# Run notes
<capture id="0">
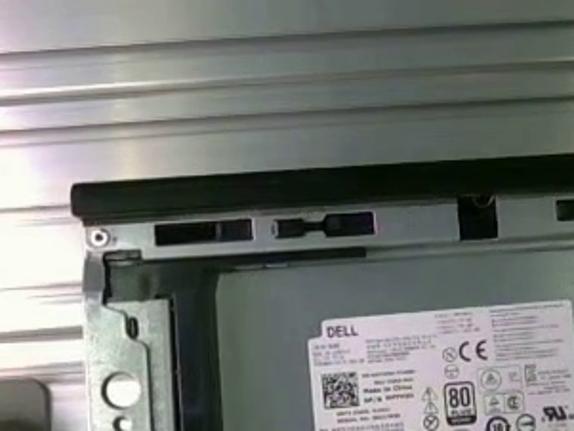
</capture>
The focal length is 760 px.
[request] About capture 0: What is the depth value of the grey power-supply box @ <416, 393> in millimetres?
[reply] 211
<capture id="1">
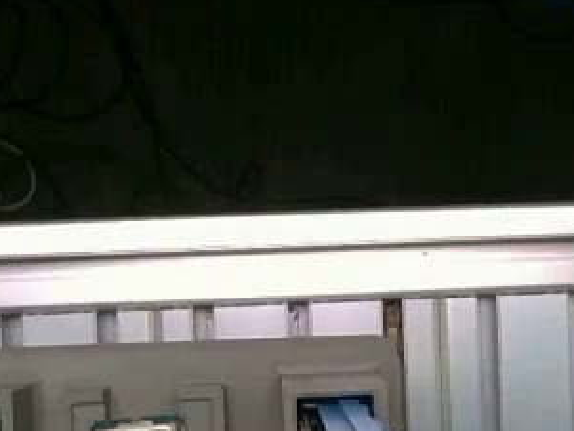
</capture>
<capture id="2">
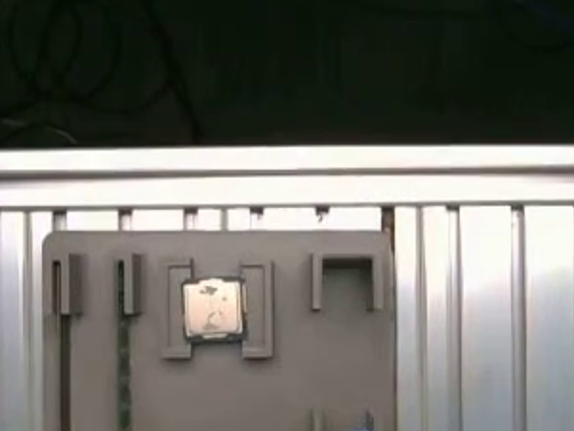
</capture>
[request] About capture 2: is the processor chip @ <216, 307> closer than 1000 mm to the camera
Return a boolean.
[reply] true
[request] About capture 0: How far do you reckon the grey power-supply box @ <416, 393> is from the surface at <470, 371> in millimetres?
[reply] 17
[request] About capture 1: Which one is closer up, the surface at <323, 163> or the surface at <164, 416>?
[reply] surface at <164, 416>
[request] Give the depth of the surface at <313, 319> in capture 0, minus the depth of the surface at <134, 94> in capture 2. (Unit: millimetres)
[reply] -1103
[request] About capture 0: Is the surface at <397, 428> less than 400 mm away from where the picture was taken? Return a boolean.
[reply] true
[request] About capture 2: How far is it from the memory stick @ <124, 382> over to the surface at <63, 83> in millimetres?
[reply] 983
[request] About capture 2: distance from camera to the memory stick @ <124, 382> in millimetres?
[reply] 436
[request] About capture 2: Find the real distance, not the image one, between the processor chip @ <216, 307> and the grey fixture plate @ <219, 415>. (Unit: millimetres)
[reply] 64
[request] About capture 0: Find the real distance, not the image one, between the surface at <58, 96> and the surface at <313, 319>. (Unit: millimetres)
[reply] 235
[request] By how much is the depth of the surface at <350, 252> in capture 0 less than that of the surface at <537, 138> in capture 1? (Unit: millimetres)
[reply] 947
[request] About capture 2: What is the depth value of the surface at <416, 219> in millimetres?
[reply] 457
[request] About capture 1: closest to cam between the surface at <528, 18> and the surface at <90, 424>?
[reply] surface at <90, 424>
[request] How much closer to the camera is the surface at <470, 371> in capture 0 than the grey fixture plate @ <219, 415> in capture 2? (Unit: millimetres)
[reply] 226
